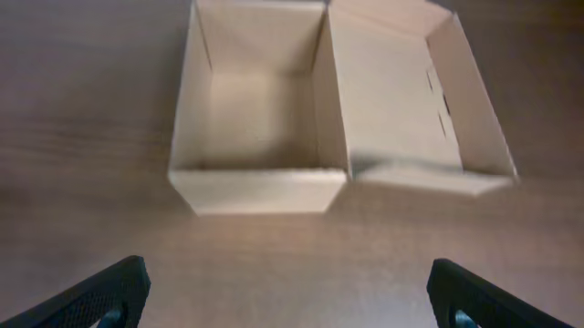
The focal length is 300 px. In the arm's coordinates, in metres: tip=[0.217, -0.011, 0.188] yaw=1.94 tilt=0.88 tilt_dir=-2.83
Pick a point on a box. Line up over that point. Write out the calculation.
Box: at (333, 96)
Spot straight below the gripper: (274, 293)
Gap right in the picture: about 0.050 m
Gap up in the picture: about 0.167 m
Picture right, in the arm's axes = (cos(yaw), sin(yaw)) = (cos(1.94), sin(1.94)) = (-0.361, 0.933)
Picture up, in the arm's axes = (-sin(yaw), cos(yaw)) = (-0.933, -0.361)
Move = gap right * picture right + gap up * picture up = 0.050 * (-0.361, 0.933) + 0.167 * (-0.933, -0.361) = (-0.174, -0.014) m
New position = tip + move = (0.217, -0.011) + (-0.174, -0.014) = (0.043, -0.025) m
Length of the move = sqrt((-0.174)^2 + (-0.014)^2) = 0.175 m
Lined up before the move (within 0.02 m)? 0.175 >= 0.02, so no
